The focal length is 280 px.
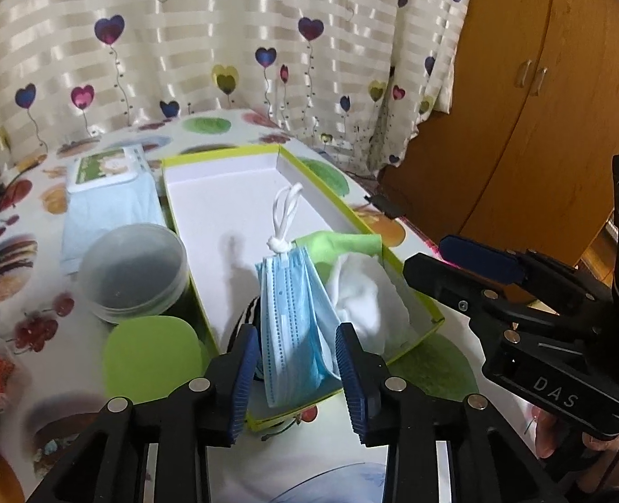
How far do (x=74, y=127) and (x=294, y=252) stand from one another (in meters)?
0.526

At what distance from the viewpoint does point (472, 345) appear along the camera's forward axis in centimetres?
21.0

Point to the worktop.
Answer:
(38, 205)

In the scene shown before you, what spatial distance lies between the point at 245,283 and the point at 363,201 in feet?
0.649

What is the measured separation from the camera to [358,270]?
0.586 feet

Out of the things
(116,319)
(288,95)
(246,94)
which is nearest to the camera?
(116,319)

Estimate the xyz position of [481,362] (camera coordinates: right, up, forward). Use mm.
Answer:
(154, -96, 197)

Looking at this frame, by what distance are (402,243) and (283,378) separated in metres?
0.216

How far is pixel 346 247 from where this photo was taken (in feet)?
0.745

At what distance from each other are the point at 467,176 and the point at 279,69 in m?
0.665

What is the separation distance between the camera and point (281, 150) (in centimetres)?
33.6

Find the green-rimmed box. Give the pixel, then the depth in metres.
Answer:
[336, 219], 0.275 metres

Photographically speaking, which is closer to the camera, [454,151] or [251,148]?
[251,148]

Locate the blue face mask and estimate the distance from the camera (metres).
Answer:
[295, 318], 0.136 metres

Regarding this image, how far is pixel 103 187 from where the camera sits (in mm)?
165

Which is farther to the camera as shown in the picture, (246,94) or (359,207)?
(246,94)

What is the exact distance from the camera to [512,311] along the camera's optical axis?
87mm

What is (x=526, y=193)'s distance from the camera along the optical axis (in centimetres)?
64.1

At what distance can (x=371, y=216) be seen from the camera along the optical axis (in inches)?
12.69

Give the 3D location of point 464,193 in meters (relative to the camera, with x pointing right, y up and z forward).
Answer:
(0.527, 0.196, 0.824)
